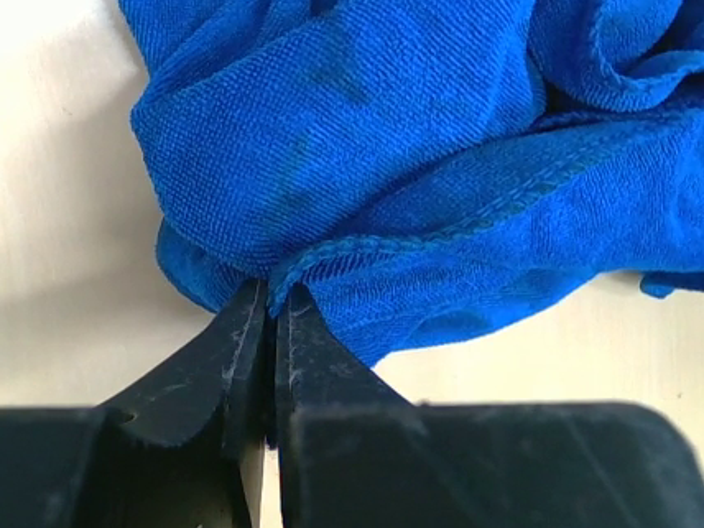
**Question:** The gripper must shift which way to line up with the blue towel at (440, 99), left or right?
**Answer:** right

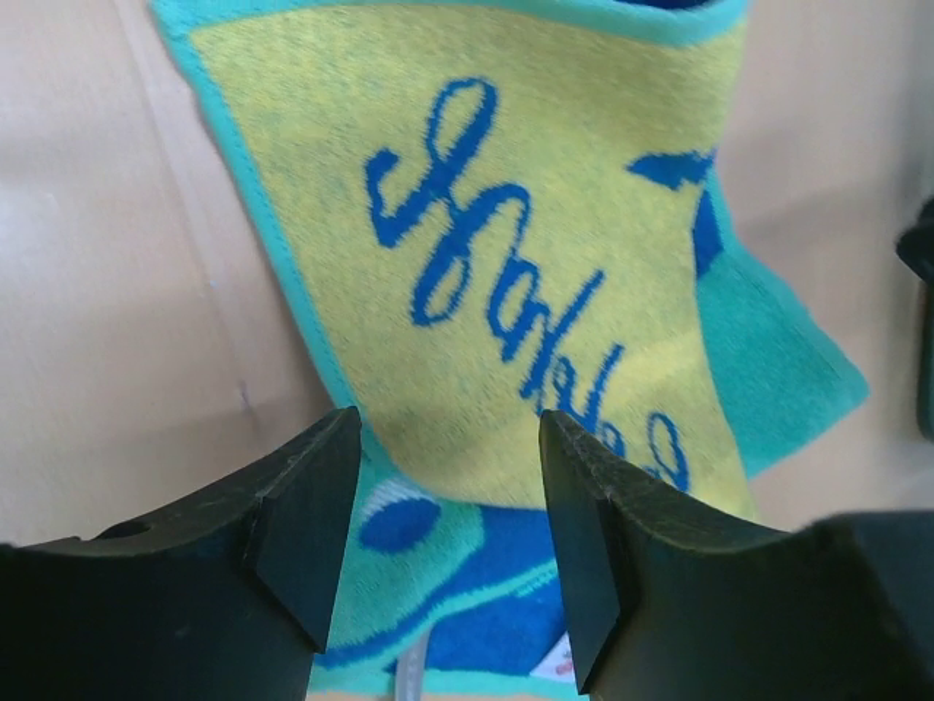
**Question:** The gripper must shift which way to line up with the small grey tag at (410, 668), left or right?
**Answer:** left

